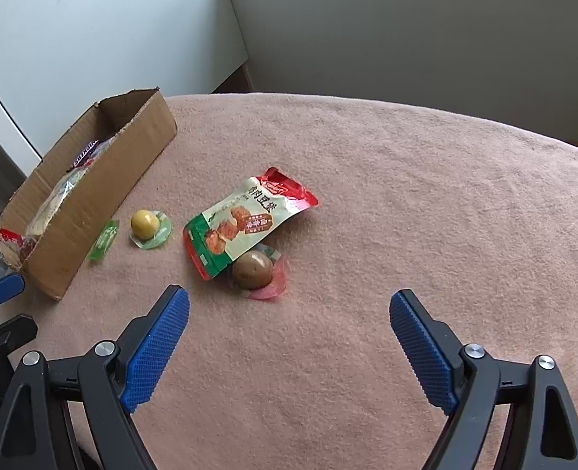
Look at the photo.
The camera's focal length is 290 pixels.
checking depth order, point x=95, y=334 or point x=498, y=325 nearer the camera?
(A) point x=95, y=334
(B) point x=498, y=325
B

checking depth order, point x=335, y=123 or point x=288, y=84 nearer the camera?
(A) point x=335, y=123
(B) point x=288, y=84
A

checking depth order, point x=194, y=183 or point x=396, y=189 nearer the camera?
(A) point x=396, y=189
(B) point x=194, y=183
A

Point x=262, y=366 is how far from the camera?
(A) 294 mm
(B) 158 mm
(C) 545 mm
B

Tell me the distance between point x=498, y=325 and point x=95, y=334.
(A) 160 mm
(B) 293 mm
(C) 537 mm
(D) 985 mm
B

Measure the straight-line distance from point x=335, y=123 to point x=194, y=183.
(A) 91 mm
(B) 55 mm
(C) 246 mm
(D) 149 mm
D

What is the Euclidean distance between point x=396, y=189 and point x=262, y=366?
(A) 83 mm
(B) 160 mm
B

